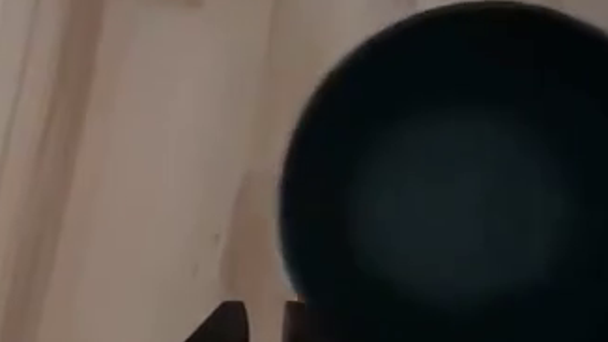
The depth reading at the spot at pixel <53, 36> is 40.4 cm.
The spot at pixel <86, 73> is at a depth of 40.0 cm.
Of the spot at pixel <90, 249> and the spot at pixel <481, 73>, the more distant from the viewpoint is the spot at pixel <90, 249>.
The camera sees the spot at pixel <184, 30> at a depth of 41.2 cm.
